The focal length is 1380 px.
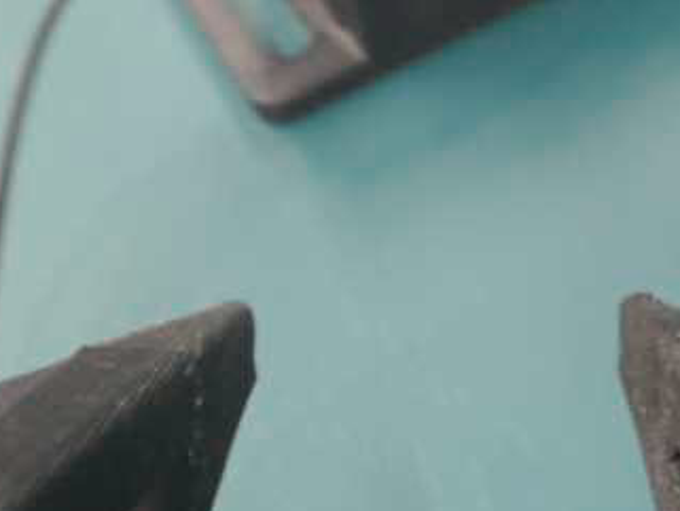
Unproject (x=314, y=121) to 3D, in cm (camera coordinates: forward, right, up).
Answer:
(38.2, -0.7, 3.7)

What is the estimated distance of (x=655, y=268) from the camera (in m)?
0.33

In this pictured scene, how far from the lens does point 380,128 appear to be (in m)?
0.38

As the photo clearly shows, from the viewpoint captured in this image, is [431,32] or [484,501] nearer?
[484,501]

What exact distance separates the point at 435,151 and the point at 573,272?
0.06m

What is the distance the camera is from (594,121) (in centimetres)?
36.1

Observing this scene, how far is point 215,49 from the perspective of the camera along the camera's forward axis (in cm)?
40.3

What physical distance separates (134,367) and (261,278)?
23.3 cm

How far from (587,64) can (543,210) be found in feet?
0.17

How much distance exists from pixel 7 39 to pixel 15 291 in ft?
0.31

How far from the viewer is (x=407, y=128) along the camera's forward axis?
37.4 cm

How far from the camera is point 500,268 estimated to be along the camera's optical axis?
33.9 cm

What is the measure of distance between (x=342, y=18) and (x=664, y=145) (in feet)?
0.31

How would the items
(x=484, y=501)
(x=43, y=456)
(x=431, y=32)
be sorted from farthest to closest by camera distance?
(x=431, y=32)
(x=484, y=501)
(x=43, y=456)

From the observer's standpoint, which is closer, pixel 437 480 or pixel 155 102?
pixel 437 480

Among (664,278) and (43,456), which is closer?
(43,456)

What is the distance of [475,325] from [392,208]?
0.04m

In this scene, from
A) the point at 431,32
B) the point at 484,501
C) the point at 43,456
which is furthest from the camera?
the point at 431,32

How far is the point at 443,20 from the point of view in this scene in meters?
0.38

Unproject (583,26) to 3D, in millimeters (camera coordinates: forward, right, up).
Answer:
(382, 68, 64)

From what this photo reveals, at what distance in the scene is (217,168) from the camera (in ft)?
1.25

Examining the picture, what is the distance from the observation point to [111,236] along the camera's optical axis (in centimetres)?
37.3

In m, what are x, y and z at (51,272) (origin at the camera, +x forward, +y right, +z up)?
(0.367, -0.075, -0.005)
